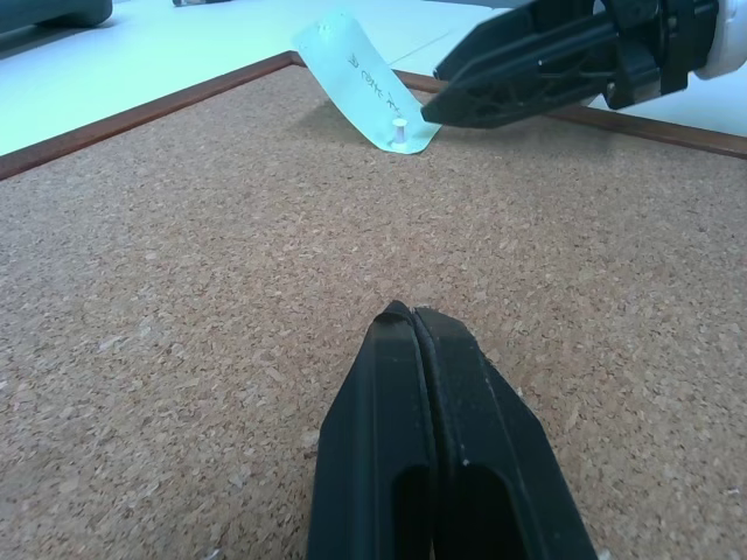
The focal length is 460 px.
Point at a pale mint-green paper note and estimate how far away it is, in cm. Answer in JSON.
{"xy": [335, 49], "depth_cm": 20.0}
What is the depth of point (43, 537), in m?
0.08
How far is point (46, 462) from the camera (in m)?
0.09
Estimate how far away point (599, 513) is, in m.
0.09
